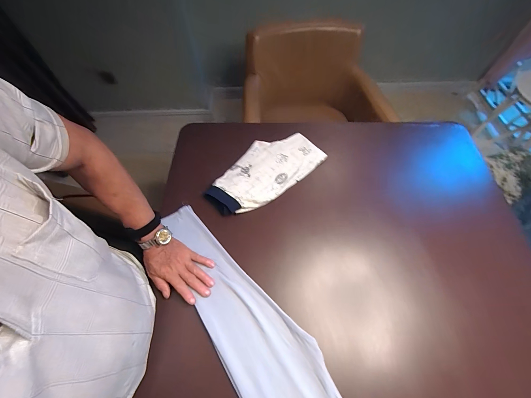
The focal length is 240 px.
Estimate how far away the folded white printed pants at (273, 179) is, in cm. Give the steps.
Endpoints: (218, 210), (306, 137)
Actual size: about 33.8 cm
Apparent size = sqrt((306 - 218)^2 + (210 - 137)^2) = 114 px
Distance from the camera = focal length * actual size / apparent size = 240 * 33.8 / 114 = 71.2 cm
